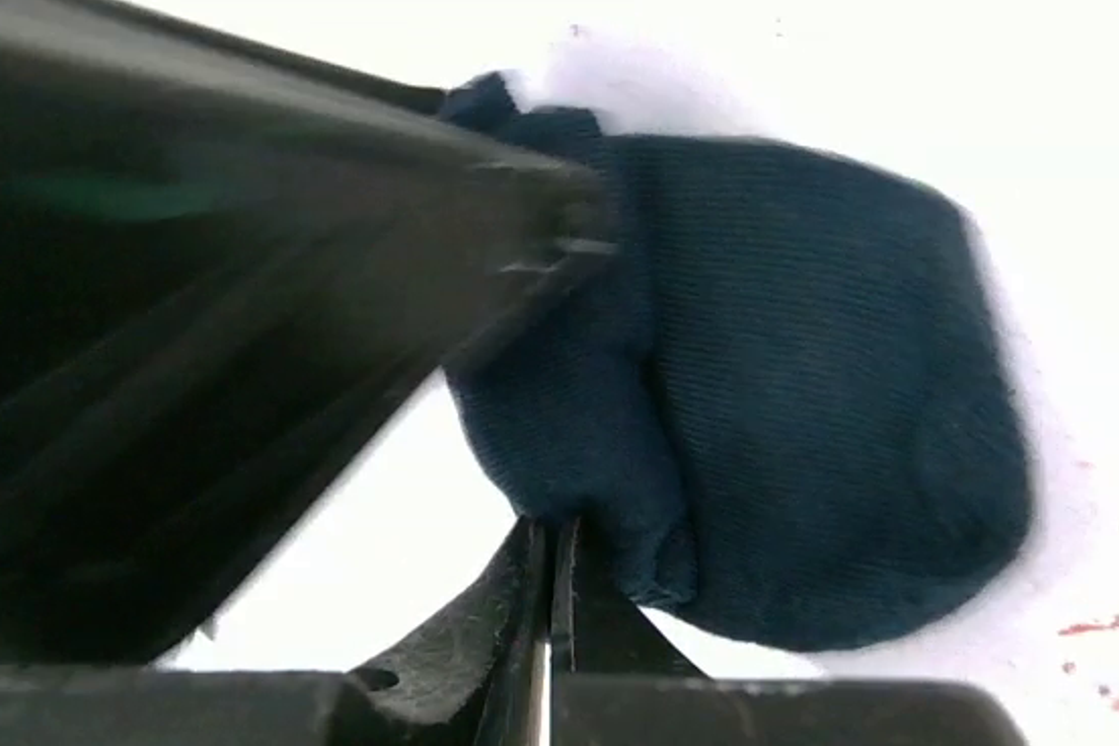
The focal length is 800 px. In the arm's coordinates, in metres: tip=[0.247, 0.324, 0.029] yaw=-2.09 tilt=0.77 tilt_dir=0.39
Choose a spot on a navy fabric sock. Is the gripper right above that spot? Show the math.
Navy fabric sock: pixel (769, 402)
Going straight down, the gripper lands at: (612, 496)
Gap right in the picture ≈ 0.036 m
Gap up in the picture ≈ 0.032 m
Picture right, in the arm's axes = (cos(yaw), sin(yaw)) = (cos(-2.09), sin(-2.09)) = (-0.496, -0.868)
Picture up, in the arm's axes = (-sin(yaw), cos(yaw)) = (0.868, -0.496)
Move = gap right · picture right + gap up · picture up = 0.036 · (-0.496, -0.868) + 0.032 · (0.868, -0.496) = (0.010, -0.047) m
New position = tip + move = (0.247, 0.324) + (0.010, -0.047) = (0.257, 0.277) m
Length of the move = √(0.010² + (-0.047)²) = 0.048 m
Lined up (within 0.02 m)? 0.048 ≥ 0.02, so no
